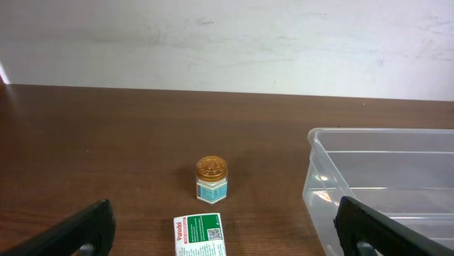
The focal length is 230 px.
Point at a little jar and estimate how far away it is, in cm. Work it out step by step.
Position in the image: (211, 164)
Endpoints: (211, 156), (211, 203)
Size in pixels = 203 − 156 = 47 px
Actual size ≈ 6.0 cm
Distance = focal length × actual size / size in pixels = 230 × 6.0 / 47 = 29.4 cm
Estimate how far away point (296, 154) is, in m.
0.404
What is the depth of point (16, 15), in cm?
52.9
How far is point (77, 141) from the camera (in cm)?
40.3
